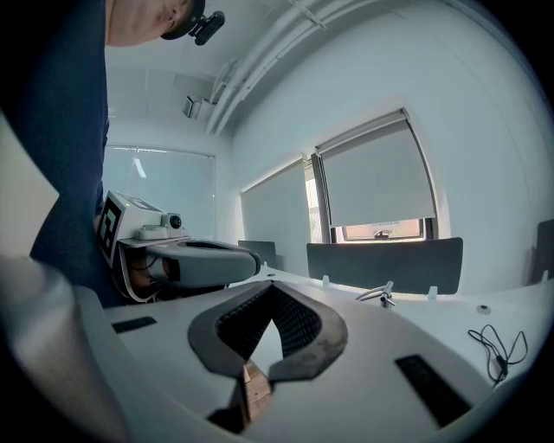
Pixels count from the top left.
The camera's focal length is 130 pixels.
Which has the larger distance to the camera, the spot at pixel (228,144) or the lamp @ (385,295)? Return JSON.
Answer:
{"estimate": "spot at pixel (228,144)"}
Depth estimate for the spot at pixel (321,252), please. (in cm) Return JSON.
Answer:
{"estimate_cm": 75.5}
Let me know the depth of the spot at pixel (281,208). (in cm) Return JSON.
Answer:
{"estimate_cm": 131.3}
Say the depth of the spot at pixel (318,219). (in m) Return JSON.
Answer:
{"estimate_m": 1.082}
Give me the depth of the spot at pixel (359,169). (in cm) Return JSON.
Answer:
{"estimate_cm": 79.1}
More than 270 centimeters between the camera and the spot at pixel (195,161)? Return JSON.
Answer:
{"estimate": false}
